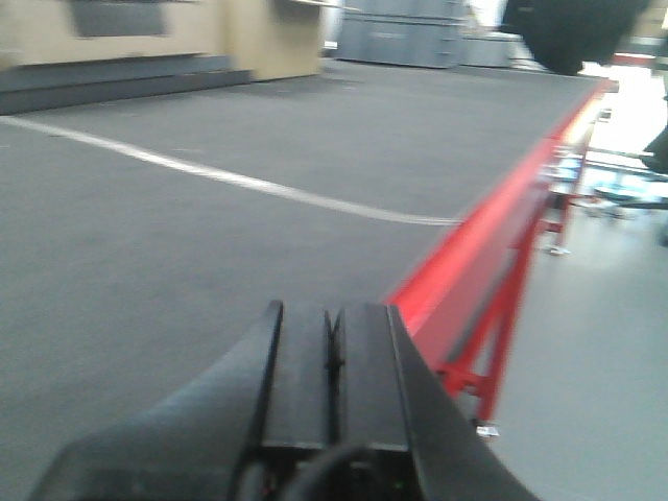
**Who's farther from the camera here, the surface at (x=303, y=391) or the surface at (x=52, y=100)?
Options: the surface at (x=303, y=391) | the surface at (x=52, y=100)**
the surface at (x=52, y=100)

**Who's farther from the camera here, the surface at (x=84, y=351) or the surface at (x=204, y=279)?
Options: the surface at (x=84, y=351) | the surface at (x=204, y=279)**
the surface at (x=204, y=279)

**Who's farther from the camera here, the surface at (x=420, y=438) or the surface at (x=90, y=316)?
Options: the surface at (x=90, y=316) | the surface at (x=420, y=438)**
the surface at (x=90, y=316)

